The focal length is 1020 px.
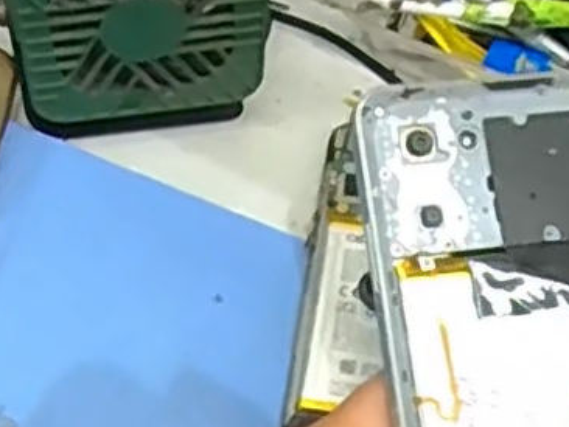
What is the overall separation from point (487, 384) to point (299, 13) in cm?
25.1

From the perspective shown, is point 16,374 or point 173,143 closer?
point 16,374

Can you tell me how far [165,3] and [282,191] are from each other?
3.81 inches

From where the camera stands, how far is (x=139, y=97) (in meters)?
0.413

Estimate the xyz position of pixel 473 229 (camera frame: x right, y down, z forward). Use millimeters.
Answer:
(51, 4, 286)

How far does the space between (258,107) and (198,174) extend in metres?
0.045

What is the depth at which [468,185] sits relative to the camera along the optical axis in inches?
11.36

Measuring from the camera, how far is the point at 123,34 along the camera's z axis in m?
0.385

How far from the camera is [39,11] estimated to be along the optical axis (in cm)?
36.6

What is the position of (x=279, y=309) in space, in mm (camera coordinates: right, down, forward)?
(-2, 37, 396)

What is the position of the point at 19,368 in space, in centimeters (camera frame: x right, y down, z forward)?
(-9.9, 5.8, 37.4)

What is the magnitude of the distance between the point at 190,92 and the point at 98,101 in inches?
1.48

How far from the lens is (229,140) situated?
44.0cm

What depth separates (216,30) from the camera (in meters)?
0.396

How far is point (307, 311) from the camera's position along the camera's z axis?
38.6 cm

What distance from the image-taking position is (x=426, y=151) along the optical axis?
287mm

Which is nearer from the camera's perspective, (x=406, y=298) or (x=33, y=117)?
(x=406, y=298)

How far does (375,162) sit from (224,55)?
142mm

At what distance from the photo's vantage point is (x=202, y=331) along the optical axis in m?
0.390

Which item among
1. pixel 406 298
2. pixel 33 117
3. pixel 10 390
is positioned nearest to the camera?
pixel 406 298

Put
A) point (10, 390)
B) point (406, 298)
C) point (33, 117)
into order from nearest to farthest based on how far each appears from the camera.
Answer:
point (406, 298), point (10, 390), point (33, 117)

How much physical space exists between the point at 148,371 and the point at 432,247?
142 mm

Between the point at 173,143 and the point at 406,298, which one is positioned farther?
the point at 173,143
